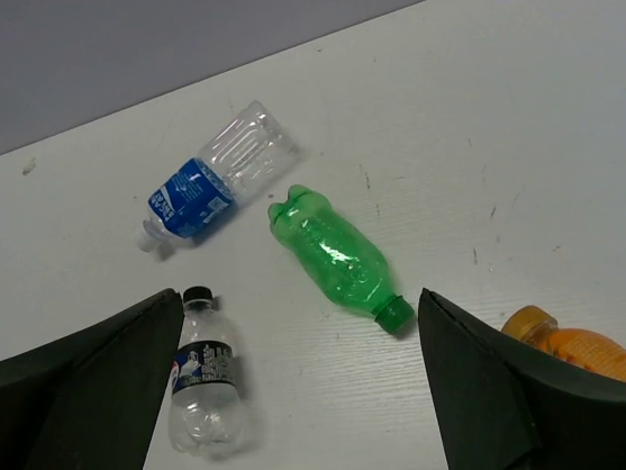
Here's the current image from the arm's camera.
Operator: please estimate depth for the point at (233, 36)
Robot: 0.564 metres
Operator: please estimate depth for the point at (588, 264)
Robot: 0.341 metres
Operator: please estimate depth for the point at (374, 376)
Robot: 0.371 metres
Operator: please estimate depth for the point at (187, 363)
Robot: 0.383 metres
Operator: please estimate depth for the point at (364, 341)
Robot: 0.386 metres
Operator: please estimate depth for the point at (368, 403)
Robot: 0.363 metres
